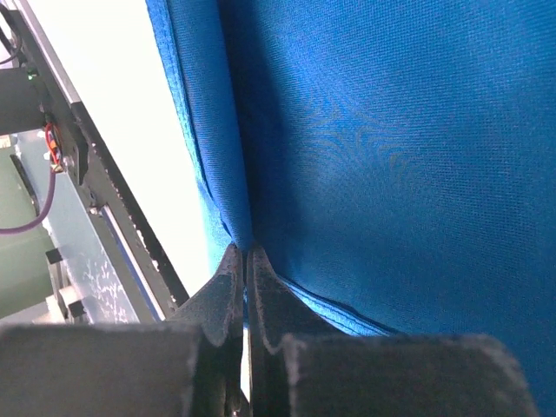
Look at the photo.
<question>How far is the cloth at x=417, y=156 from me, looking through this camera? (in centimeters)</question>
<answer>10.0 cm.</answer>
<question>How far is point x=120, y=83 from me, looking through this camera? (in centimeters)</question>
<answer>23.7 cm.</answer>
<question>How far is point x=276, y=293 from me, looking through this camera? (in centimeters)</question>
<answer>9.6 cm.</answer>
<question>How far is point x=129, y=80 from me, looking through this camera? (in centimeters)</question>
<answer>22.4 cm.</answer>
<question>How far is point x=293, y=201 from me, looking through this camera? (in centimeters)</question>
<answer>14.1 cm.</answer>
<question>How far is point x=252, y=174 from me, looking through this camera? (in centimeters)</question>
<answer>15.4 cm.</answer>
